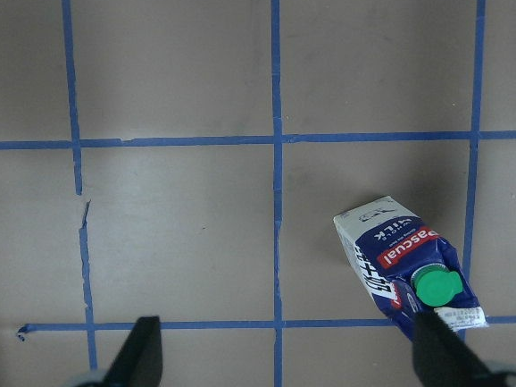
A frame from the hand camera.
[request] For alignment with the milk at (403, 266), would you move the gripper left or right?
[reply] right
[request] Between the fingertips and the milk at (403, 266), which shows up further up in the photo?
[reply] In the photo, the milk at (403, 266) appears further up.
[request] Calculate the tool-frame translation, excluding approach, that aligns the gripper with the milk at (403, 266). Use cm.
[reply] Move the gripper 11.0 cm to the right and 3.5 cm down.
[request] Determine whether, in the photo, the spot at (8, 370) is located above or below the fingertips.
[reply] The spot at (8, 370) appears below the fingertips in the photo.
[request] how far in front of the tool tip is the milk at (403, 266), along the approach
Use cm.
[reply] 17.4 cm more.
